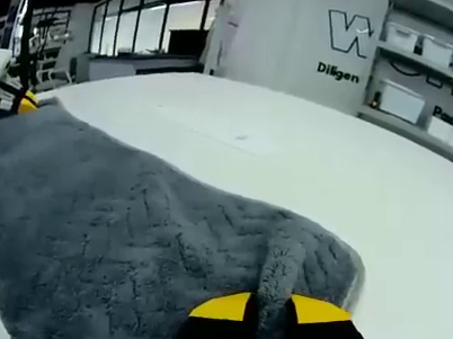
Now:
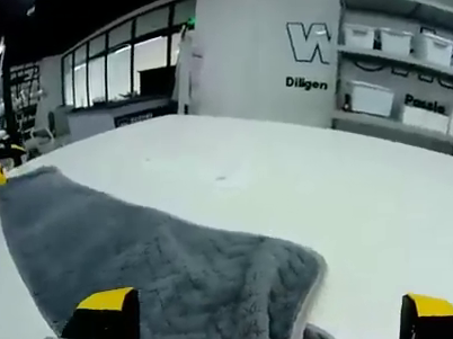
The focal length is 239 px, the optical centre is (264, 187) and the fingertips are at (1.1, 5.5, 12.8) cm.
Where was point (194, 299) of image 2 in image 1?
[185, 289]
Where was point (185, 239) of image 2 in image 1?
[185, 198]
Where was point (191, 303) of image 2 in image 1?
[179, 295]
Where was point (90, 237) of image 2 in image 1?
[66, 178]
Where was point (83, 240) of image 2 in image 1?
[57, 181]
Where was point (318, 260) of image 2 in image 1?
[354, 259]
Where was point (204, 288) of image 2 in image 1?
[202, 274]
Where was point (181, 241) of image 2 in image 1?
[180, 200]
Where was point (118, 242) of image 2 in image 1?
[96, 189]
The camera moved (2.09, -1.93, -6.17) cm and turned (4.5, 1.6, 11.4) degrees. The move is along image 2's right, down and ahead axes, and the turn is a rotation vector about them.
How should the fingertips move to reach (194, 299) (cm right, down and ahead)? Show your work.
Same point in image 1: (185, 289)
Lens distortion: too large to triangulate
Estimated depth ≈ 17.4 cm
Right of the camera ≈ -5.7 cm
Down from the camera ≈ 9.1 cm
Offset = (right, down, depth) − fingertips = (-5.7, 9.1, 17.4) − (1.1, 5.5, 12.8) = (-6.8, 3.6, 4.6) cm
If I closed now, would that point be between the fingertips? no
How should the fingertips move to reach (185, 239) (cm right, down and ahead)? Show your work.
Same point in image 1: (185, 198)
Lens distortion: small
Corrected for the turn = (185, 198) rotated by (-4.5, -1.6, -11.4) degrees = (182, 233)
Parallax in y = 233 − 239 = -6 px, too small to triangulate
Estimated depth ≈ 24.7 cm
Right of the camera ≈ -8.7 cm
Down from the camera ≈ 5.7 cm
Offset = (right, down, depth) − fingertips = (-8.7, 5.7, 24.7) − (1.1, 5.5, 12.8) = (-9.8, 0.2, 11.9) cm
If I closed now, would that point be between the fingertips? no
